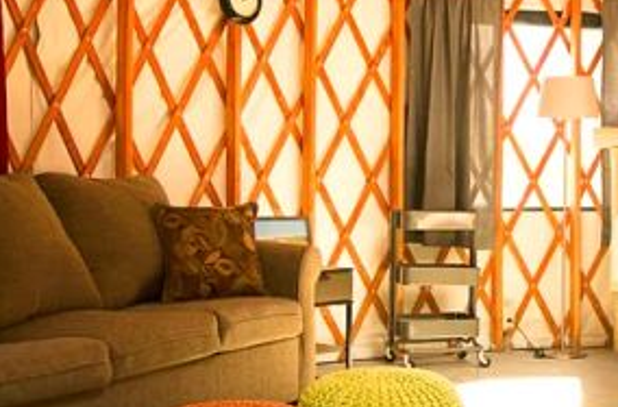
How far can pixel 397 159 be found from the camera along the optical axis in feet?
16.2

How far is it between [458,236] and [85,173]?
5.57ft

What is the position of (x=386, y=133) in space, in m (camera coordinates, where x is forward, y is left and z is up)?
(4.99, -0.37, 0.33)

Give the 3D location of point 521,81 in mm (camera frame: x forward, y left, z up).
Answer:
(5168, -1063, 614)

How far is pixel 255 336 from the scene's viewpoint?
10.7 ft

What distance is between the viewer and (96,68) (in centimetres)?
431

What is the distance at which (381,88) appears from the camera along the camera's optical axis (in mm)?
4960

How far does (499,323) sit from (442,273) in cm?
62

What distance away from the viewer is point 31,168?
4.12m

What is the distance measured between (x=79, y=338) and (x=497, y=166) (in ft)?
9.32

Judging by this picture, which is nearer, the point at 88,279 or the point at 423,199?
the point at 88,279

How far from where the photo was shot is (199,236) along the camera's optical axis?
352 cm

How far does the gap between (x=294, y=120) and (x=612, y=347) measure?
1914 mm

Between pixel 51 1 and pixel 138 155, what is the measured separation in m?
0.70

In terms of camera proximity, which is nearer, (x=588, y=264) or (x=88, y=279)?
(x=88, y=279)

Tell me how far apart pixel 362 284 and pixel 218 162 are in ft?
2.86

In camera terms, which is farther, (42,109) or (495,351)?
(495,351)

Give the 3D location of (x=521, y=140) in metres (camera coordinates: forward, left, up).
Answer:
(5.19, -1.07, 0.32)

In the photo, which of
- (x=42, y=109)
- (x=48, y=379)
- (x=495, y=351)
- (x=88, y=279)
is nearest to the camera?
(x=48, y=379)

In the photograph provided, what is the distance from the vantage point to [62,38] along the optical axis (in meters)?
4.24

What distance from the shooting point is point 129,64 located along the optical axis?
435cm

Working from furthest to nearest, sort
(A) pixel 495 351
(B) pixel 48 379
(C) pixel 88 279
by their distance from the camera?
(A) pixel 495 351
(C) pixel 88 279
(B) pixel 48 379

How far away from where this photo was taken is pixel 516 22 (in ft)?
17.1
